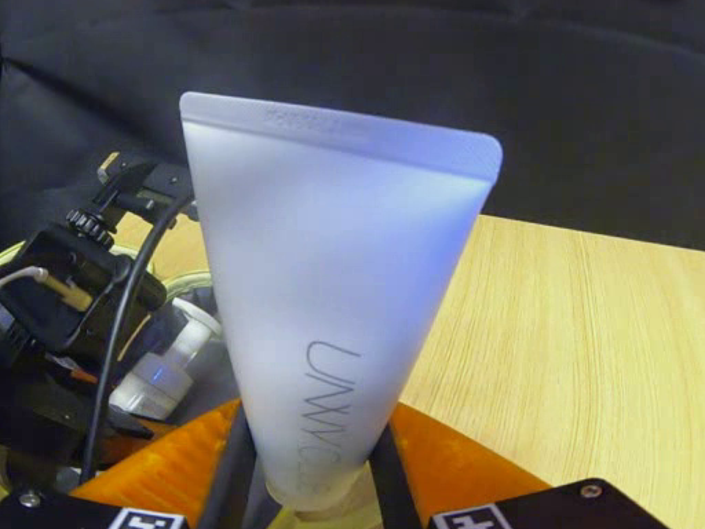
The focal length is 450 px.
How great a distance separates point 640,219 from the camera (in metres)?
0.495

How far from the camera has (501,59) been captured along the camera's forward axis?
16.17 inches

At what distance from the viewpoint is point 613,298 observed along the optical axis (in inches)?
17.45

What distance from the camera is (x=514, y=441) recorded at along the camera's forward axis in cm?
31.5

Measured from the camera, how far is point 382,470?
0.365 feet

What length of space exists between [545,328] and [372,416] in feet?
1.213

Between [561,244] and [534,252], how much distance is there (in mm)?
46

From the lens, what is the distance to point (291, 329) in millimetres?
79

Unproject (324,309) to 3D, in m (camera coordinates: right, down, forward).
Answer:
(-0.005, 0.009, 0.074)

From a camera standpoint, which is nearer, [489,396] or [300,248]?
[300,248]

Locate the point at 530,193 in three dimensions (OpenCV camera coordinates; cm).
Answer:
(23.0, -9.6, 52.9)

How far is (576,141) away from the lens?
45.1 centimetres

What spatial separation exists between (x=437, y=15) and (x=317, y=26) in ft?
0.476

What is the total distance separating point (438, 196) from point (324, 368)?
45 mm

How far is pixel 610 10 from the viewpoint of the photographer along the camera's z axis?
32.2 centimetres

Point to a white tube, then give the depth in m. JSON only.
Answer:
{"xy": [332, 280], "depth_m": 0.070}

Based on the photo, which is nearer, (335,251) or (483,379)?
(335,251)
